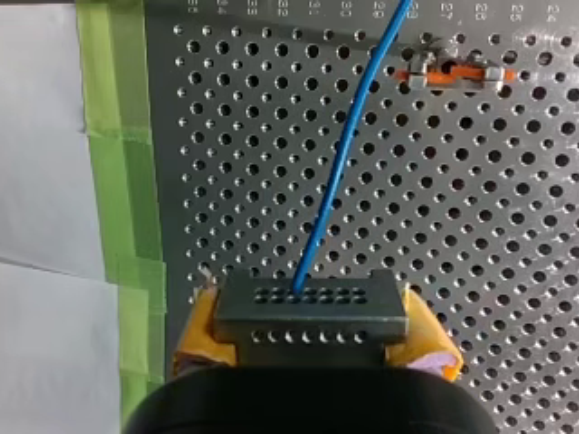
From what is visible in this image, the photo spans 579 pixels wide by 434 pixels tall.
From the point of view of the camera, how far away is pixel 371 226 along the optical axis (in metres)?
0.380

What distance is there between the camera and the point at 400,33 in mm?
337

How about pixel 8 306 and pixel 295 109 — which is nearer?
pixel 295 109

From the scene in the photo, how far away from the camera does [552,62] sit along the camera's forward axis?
32.3 cm

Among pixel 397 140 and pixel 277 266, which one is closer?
pixel 397 140

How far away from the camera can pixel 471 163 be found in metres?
0.352

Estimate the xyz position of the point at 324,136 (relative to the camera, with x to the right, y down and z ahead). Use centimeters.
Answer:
(2.4, -5.4, 36.8)

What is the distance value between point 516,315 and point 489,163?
0.368 ft

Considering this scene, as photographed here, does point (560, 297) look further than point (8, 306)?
No

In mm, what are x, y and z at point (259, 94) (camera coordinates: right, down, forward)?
(-20, -82, 368)

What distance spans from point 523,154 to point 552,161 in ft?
0.058

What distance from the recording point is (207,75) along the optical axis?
37.2 centimetres

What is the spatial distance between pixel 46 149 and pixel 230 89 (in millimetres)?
156

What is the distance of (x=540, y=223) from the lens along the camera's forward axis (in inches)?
13.94

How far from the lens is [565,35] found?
0.317 meters

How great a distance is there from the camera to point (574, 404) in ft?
1.279

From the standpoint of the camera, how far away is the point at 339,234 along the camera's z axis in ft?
1.270

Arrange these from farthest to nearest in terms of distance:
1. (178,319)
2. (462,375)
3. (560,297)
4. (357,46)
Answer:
1. (178,319)
2. (462,375)
3. (560,297)
4. (357,46)

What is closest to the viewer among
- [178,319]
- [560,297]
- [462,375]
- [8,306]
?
[560,297]

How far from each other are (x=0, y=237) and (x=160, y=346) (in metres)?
0.159

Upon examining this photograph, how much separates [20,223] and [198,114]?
183 millimetres

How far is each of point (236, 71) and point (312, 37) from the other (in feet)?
0.182

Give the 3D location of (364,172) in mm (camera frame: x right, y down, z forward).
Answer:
(51, -30, 369)
